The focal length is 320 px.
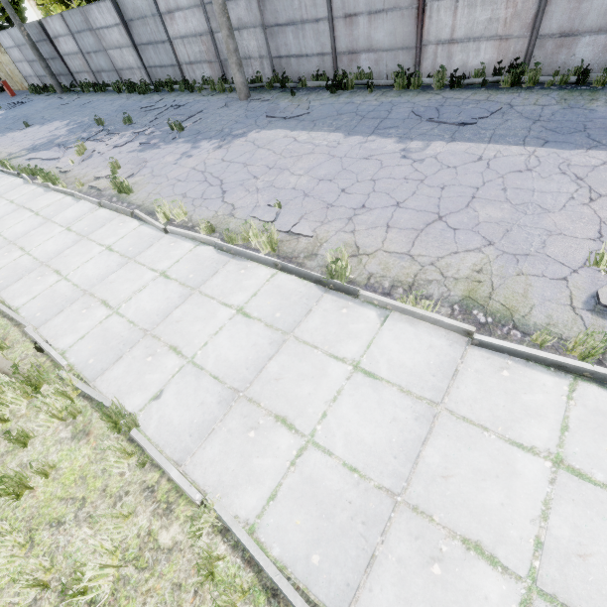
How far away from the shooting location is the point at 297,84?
41.2ft

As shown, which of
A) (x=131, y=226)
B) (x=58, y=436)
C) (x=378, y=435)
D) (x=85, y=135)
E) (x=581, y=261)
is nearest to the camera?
(x=378, y=435)

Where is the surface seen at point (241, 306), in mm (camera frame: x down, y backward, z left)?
(60, -4838, 948)

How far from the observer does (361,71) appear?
1121 cm

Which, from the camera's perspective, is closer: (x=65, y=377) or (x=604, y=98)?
(x=65, y=377)

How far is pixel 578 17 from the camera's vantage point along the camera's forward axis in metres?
7.82

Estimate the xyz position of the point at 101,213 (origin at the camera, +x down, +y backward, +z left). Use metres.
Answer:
(-2.25, -7.99, 5.09)

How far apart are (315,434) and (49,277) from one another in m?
6.40

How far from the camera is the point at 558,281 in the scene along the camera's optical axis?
4.14 m

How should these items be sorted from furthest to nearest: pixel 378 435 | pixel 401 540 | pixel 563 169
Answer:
pixel 563 169, pixel 378 435, pixel 401 540

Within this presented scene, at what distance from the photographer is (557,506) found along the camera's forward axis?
2.59m

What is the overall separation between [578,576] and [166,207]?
797 centimetres

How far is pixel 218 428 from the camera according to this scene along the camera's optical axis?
3.57 meters

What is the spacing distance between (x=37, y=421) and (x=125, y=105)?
1760 cm

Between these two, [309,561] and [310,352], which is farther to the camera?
[310,352]

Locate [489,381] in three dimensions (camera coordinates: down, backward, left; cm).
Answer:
(84, -341, -199)

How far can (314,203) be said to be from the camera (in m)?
6.50

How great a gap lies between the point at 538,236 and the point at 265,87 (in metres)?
12.6

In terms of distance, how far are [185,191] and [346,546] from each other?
792 centimetres

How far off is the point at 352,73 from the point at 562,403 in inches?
494

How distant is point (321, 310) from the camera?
450 cm

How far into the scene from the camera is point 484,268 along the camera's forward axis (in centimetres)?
451
